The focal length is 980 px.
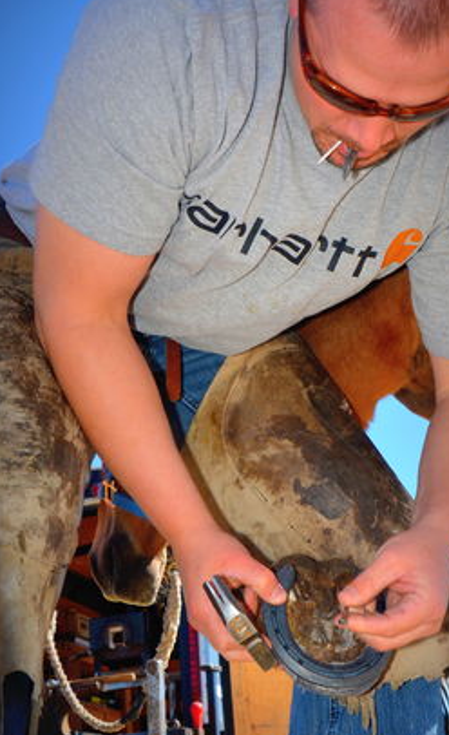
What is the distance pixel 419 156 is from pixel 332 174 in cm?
15

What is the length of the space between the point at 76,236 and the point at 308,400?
50 centimetres

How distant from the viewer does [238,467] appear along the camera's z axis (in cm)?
150

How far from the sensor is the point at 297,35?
46.4 inches

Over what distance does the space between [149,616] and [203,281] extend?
4.68 meters

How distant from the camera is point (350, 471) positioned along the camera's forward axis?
143 cm

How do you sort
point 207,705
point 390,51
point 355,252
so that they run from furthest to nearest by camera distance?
point 207,705
point 355,252
point 390,51

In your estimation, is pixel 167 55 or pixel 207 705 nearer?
pixel 167 55

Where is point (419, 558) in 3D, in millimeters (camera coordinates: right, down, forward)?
(225, 221, 1123)

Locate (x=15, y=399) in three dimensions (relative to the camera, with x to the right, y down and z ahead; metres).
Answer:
(-0.28, 0.04, 1.34)

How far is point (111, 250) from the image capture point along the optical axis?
1.18m

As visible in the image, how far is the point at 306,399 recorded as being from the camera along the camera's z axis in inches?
59.7

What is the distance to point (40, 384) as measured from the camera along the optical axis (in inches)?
53.8

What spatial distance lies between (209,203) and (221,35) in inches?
8.1

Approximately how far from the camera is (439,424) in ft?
4.46

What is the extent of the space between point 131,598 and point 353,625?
2.00 metres

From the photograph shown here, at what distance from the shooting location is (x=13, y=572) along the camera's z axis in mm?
1220

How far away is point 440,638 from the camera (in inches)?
51.9

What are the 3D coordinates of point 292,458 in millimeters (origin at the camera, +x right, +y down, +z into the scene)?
(101, 136, 1450)

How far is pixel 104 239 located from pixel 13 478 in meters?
0.34

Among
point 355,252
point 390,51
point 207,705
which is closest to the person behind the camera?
point 390,51

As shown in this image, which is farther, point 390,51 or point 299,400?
point 299,400
